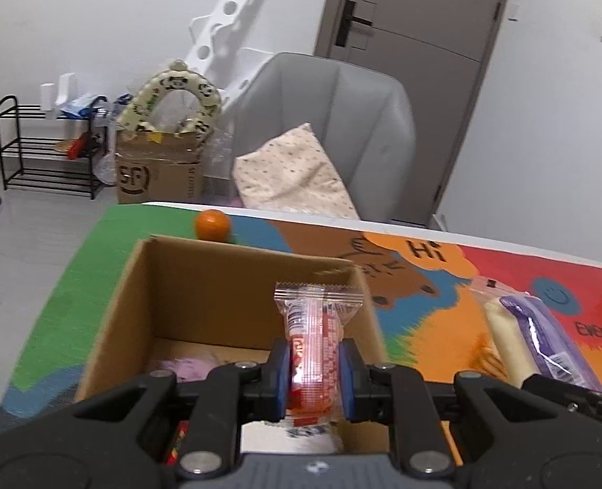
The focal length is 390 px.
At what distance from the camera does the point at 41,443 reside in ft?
0.180

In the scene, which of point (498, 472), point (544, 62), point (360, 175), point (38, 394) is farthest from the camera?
point (544, 62)

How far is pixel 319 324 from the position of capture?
14.8 cm

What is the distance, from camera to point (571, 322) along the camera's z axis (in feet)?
1.451

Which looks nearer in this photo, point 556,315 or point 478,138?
point 556,315

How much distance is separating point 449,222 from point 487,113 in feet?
2.063

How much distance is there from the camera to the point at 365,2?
1.559 metres

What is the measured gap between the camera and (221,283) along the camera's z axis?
0.903ft

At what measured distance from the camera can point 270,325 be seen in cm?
30.1

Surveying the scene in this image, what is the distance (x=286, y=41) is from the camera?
5.436 ft

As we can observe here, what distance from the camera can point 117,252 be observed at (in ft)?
1.294

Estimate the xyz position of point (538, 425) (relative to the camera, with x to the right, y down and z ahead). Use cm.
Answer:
(4.7, 3.6, 6.1)

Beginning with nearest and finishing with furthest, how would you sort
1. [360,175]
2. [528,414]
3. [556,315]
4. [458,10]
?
[528,414] < [556,315] < [360,175] < [458,10]

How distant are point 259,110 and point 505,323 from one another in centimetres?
88.7

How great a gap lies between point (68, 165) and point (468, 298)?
6.695ft

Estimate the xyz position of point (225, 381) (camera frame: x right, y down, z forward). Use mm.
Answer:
(-19, 35, 94)

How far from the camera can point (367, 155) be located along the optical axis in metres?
1.014

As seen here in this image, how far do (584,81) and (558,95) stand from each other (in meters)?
0.152

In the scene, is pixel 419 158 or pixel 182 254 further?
pixel 419 158

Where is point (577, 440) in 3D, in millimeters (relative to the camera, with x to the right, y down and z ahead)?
(52, 37, 54)

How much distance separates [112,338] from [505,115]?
72.13 inches

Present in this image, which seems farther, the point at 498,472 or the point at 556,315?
the point at 556,315

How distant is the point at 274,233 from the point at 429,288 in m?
0.203
